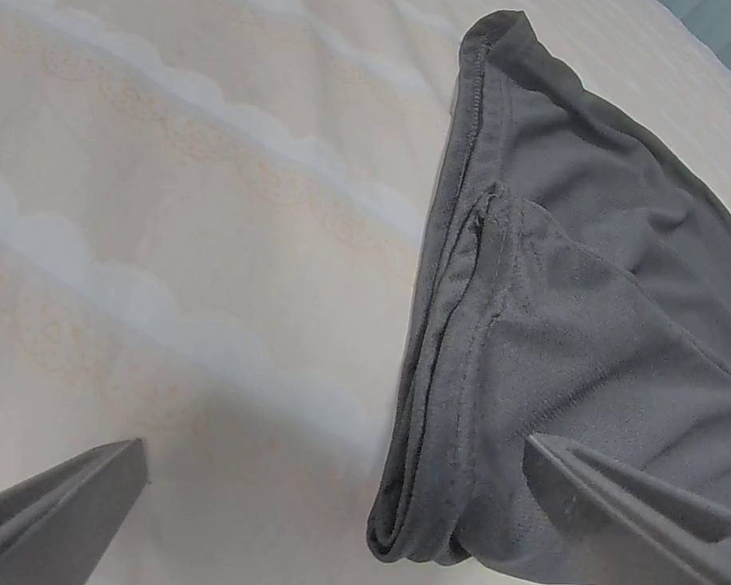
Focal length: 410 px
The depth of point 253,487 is 10 cm.
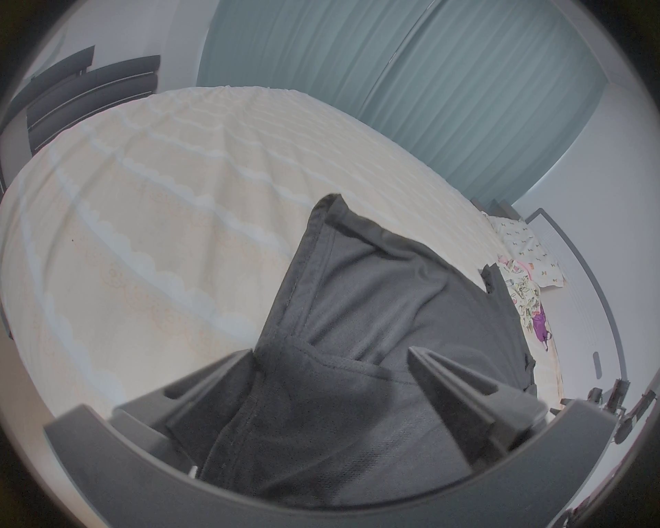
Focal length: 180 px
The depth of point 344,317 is 13 cm.
